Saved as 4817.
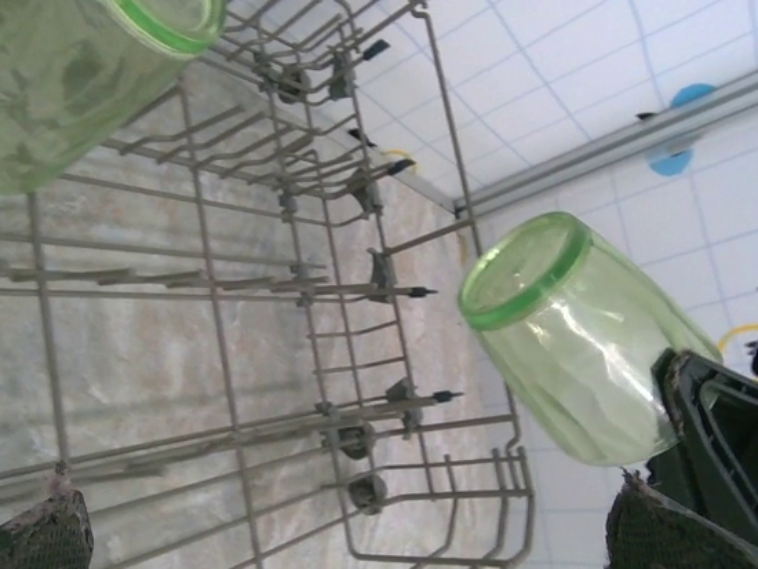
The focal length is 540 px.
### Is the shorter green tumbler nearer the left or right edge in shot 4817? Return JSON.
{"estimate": "right"}

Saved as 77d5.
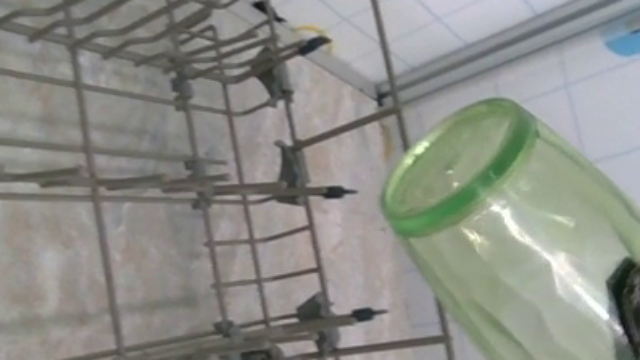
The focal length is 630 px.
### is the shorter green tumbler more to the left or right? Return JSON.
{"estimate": "right"}

